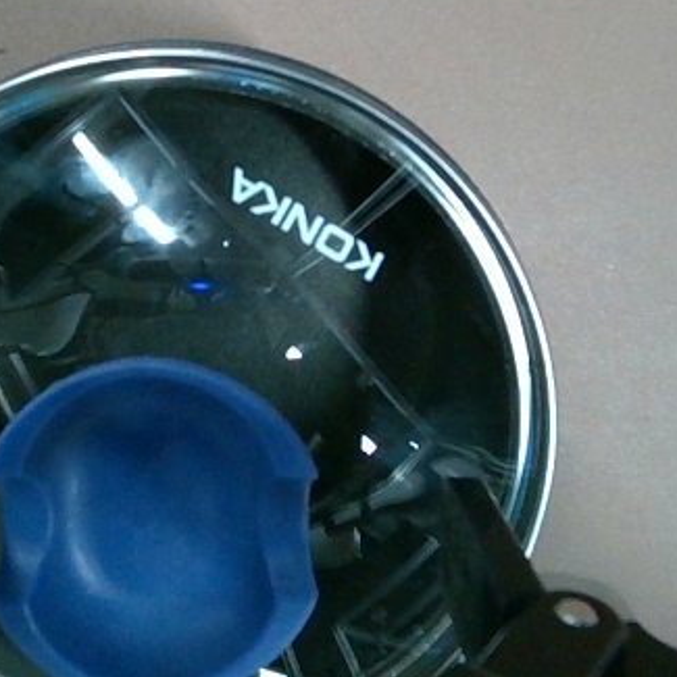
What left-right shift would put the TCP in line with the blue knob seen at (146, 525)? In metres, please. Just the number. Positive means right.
-0.011

